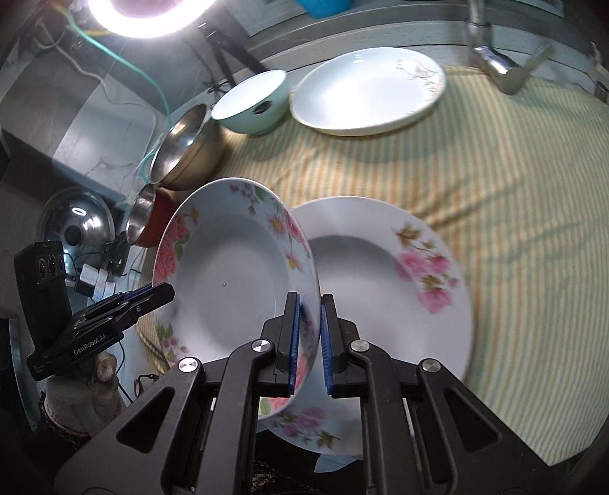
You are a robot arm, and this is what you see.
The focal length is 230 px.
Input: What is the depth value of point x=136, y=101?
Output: Looks like 47.7 cm.
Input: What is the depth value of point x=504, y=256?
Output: Looks like 13.2 cm.
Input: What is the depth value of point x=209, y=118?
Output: Looks like 25.8 cm.
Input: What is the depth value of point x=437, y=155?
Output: Looks like 17.8 cm.
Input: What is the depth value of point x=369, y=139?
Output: Looks like 21.7 cm.
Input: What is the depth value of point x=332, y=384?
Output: Looks like 6.5 cm.
